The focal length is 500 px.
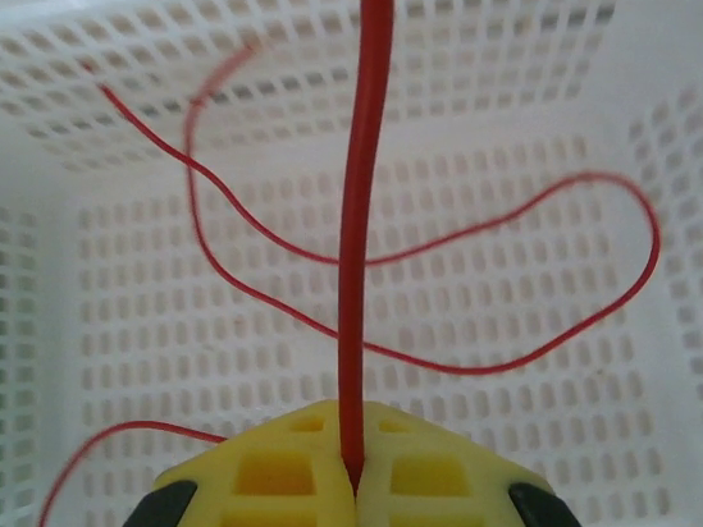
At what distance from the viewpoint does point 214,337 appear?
23.3 centimetres

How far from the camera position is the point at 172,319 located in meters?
0.235

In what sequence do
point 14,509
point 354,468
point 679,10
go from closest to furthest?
point 354,468 < point 679,10 < point 14,509

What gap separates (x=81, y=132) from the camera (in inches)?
8.62

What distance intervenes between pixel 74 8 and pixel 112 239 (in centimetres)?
11.0

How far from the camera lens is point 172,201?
9.52 inches

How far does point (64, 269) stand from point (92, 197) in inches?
1.45

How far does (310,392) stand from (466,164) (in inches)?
5.01

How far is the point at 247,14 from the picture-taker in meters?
0.176

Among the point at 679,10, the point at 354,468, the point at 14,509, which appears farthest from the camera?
the point at 14,509

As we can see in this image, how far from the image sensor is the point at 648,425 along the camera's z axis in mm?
214

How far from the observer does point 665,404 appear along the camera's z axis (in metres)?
0.213

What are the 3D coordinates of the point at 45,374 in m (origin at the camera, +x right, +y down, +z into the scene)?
(-0.138, 0.050, 0.225)

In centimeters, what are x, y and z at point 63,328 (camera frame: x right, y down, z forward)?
(-13.5, 3.0, 23.4)

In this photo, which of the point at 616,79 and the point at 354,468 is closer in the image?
the point at 354,468

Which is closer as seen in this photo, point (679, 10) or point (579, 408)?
point (679, 10)

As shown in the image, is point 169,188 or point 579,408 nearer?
point 579,408

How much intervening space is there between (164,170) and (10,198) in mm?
66

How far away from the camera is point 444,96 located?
0.224 metres

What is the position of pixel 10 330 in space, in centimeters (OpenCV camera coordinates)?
(-14.8, 2.9, 21.6)

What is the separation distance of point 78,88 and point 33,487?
0.170m

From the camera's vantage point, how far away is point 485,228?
231mm

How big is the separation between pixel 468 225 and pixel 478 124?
0.048 metres
